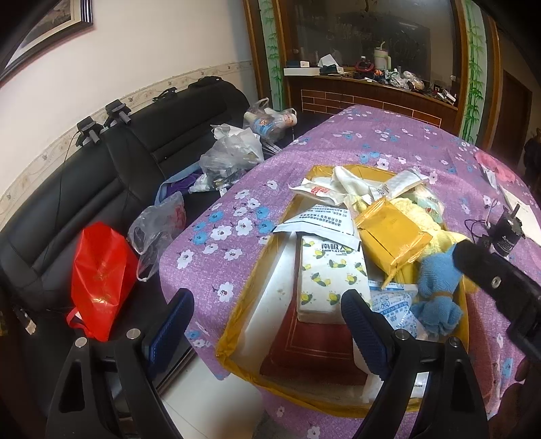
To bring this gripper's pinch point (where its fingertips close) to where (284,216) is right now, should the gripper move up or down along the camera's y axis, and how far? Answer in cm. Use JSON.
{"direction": "up", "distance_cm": 5.2}

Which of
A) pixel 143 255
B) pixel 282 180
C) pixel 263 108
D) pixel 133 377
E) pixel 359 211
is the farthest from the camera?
pixel 263 108

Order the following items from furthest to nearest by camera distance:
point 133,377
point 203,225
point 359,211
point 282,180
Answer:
point 282,180 → point 203,225 → point 359,211 → point 133,377

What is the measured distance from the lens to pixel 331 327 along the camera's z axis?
0.141 m

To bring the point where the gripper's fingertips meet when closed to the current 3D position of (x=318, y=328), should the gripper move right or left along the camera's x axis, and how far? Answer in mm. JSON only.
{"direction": "right", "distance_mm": 39}

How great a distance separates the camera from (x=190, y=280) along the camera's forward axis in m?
0.221

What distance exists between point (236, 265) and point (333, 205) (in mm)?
121

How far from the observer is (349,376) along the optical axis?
119 millimetres

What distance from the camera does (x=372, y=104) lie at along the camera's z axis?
99.4 centimetres

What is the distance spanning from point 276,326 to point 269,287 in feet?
0.132

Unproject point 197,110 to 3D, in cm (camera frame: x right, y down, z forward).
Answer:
(-41.3, -72.2, 102.5)

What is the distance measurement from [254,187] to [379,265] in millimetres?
226

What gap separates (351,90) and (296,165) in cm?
112.7

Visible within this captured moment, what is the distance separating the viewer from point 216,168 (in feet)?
2.893

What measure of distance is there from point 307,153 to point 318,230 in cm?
24.4

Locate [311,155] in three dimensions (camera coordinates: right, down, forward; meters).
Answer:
(0.083, -0.144, 0.362)

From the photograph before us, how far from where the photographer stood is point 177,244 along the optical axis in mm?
265

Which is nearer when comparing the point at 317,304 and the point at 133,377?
the point at 133,377

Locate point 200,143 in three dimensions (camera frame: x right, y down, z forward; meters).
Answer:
(-0.370, -0.502, 1.039)

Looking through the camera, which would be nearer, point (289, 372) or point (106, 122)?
point (289, 372)

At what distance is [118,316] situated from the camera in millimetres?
484

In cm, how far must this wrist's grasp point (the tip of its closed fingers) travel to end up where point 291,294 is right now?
7.1

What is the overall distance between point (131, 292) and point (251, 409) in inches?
20.98

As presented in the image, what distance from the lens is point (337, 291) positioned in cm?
13.6

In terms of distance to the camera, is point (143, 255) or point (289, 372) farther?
point (143, 255)

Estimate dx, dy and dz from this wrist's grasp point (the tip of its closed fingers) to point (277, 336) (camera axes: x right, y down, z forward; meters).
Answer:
(0.008, 0.046, 0.017)

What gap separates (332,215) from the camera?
0.176 metres
